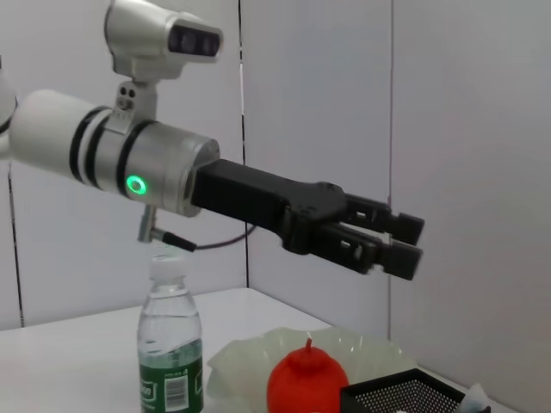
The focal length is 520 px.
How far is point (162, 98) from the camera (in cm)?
90.1
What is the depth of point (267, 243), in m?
0.956
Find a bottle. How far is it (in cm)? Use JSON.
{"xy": [170, 345], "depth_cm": 47.4}
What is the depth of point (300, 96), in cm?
81.9
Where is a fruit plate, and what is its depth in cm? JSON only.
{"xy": [245, 366], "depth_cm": 57.7}
